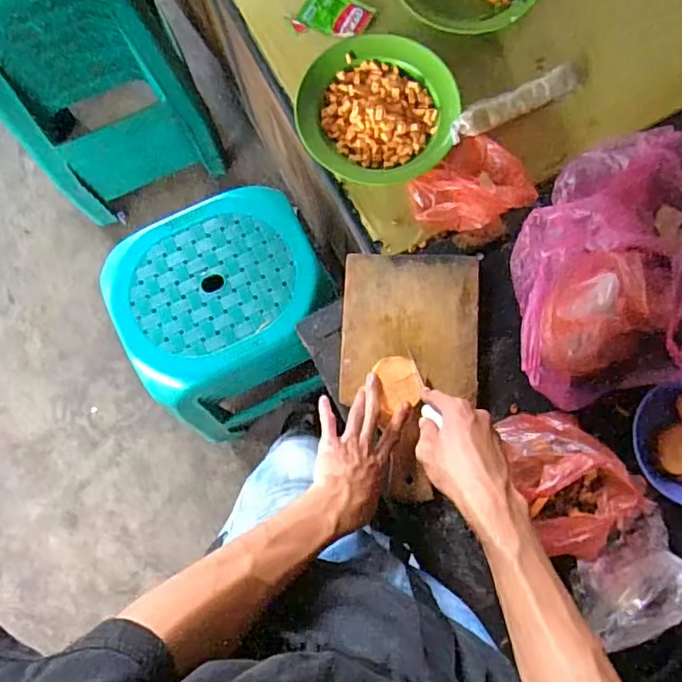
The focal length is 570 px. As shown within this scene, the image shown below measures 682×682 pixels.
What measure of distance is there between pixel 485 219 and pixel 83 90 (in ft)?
2.836

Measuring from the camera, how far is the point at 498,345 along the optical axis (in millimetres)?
717

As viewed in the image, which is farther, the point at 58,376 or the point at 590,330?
the point at 58,376

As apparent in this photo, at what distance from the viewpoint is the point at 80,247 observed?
1.519 metres

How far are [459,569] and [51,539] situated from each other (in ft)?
3.874

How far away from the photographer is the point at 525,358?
641 mm

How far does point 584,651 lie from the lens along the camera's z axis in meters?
0.382

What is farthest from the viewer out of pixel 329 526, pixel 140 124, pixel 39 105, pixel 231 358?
pixel 140 124

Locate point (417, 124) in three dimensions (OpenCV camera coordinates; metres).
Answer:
(0.102, -0.289, 0.760)

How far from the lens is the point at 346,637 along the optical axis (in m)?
0.417

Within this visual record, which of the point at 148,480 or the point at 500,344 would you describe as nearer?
the point at 500,344

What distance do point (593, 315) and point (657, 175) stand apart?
0.217 m

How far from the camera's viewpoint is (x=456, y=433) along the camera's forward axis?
0.516 metres

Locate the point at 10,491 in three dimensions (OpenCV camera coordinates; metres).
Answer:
(-0.862, 0.392, 1.485)

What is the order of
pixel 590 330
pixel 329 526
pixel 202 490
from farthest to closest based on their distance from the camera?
pixel 202 490, pixel 590 330, pixel 329 526

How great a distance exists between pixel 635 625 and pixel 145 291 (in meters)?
0.751

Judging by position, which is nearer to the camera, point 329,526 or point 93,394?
point 329,526

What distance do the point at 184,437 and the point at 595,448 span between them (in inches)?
42.86

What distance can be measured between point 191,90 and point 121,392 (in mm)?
760

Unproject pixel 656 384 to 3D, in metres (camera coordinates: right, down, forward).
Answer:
(0.355, 0.049, 0.641)

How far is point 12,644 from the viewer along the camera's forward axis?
319 mm

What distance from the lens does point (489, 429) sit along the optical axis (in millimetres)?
531

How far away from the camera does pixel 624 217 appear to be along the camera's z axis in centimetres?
67.3
